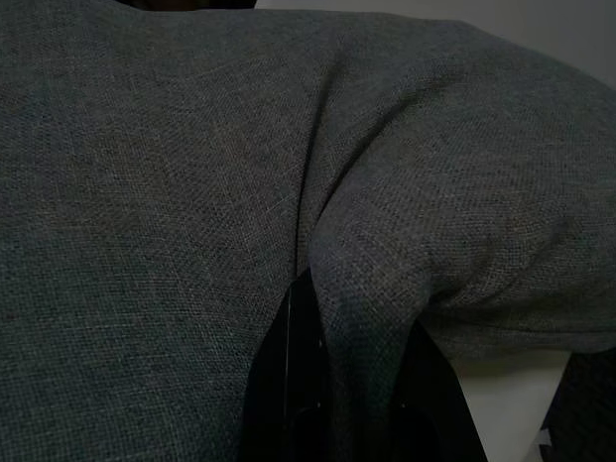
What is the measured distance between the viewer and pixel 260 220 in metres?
0.10

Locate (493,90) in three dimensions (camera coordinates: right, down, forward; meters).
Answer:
(0.052, -0.040, 0.112)

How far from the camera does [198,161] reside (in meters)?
0.11

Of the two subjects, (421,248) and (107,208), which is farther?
(107,208)

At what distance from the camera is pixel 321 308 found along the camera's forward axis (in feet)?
0.24

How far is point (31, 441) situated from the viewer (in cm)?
6.8

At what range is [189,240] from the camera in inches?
3.77

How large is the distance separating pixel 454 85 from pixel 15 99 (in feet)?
0.39

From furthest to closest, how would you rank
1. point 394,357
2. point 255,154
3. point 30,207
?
1. point 255,154
2. point 30,207
3. point 394,357

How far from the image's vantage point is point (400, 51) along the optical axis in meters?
0.13

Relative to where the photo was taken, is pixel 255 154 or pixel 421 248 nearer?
pixel 421 248

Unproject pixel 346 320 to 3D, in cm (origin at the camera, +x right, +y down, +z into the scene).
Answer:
(0.7, 1.6, 6.9)

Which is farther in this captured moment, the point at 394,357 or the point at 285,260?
the point at 285,260

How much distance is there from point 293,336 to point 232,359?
0.81 inches

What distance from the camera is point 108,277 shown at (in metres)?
0.09

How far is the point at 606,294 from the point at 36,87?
0.512ft

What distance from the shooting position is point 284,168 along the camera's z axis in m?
0.11

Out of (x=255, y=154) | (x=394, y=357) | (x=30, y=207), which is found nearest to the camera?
(x=394, y=357)

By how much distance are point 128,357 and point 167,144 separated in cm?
5.5

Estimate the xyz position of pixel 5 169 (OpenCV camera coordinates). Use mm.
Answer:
(-70, -14, 91)

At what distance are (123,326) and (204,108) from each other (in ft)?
0.21

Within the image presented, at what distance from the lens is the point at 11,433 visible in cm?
6.7
